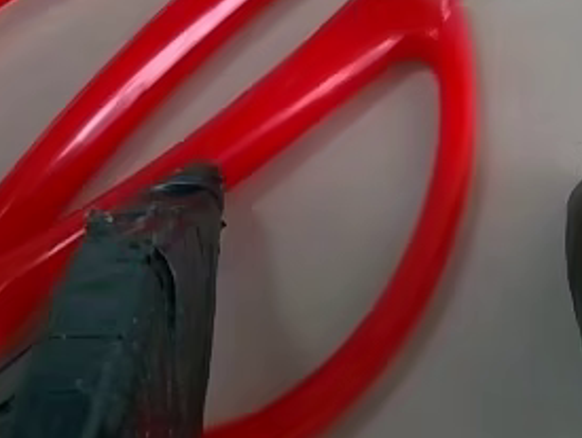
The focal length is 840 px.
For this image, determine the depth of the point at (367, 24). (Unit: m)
0.114
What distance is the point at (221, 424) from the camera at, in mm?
101
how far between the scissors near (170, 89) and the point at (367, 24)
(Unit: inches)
1.2
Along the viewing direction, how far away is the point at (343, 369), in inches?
3.8
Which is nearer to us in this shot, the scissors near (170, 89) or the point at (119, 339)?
point at (119, 339)
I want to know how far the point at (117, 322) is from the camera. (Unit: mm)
67
